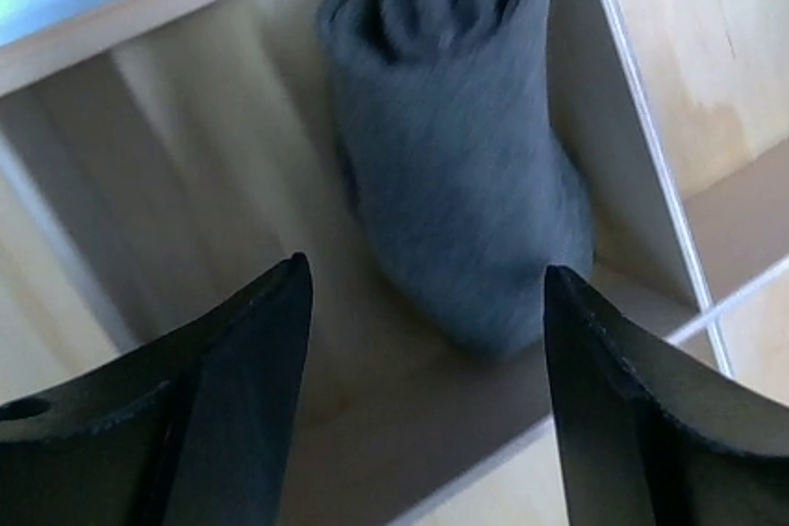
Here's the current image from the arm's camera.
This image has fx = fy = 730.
How far does the TCP still need to travel forward to reach the level of the dark grey sock at <471, 200>?
1.0 centimeters
What's the left-right separation from the fingertips to the dark grey sock at <471, 200>?
0.9 centimeters to the right
